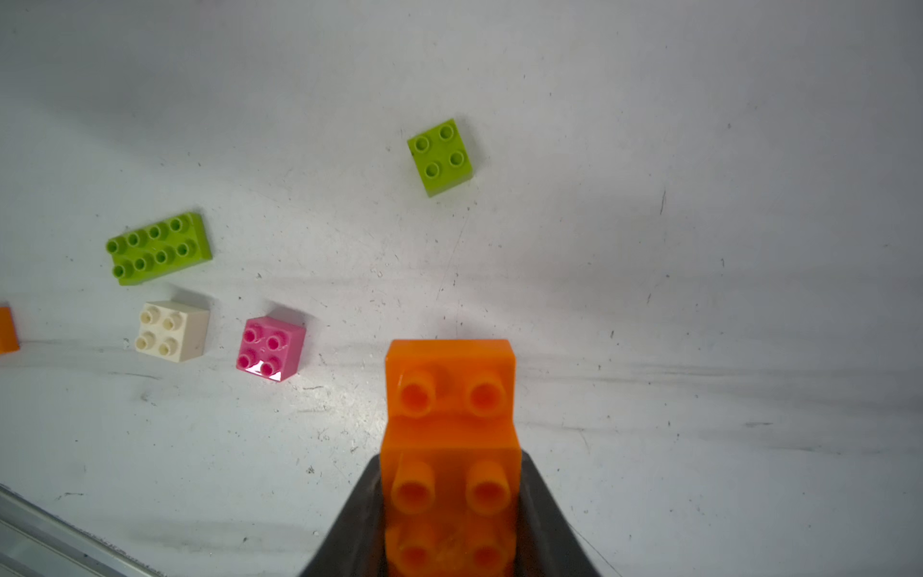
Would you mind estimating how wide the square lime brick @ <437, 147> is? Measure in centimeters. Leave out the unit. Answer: 3.2
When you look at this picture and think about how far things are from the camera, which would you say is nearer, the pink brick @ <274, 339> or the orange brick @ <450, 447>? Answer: orange brick
